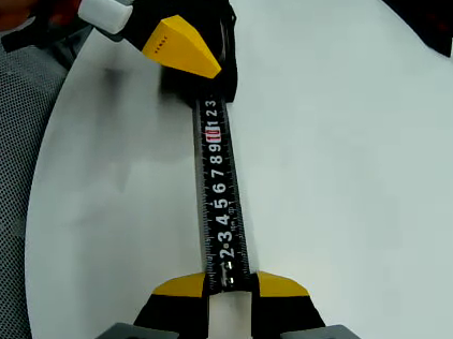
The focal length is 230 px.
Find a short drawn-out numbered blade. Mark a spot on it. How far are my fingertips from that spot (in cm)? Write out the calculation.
Where the fingertips would meet: pixel (237, 264), depth ≈ 12.5 cm
Short drawn-out numbered blade: pixel (227, 268), depth ≈ 10.7 cm
Ahead = object depth − fingertip depth = 10.7 − 12.5 = -1.8 cm
Right of the fingertips ≈ -0.6 cm
Down from the fingertips ≈ -0.7 cm
Straight-line distance = √(ahead² + right² + down²) = √((-1.8)² + (-0.6)² + (-0.7)²) = 2.0 cm
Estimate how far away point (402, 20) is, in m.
0.266
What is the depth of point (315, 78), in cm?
19.3
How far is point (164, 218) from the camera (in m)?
0.144
